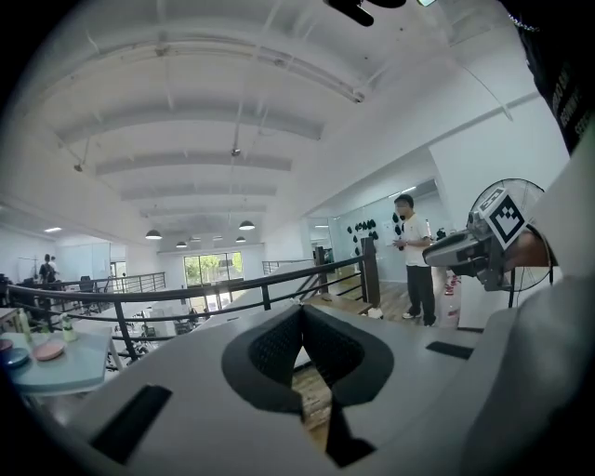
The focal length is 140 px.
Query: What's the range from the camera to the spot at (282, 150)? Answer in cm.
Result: 327.6
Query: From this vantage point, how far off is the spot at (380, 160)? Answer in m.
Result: 1.730
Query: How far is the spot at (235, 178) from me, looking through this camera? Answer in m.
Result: 4.015
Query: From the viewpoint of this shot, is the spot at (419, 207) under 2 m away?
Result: no
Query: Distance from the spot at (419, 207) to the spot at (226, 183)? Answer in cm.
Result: 592.7
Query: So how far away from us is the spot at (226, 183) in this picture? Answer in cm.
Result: 423.0
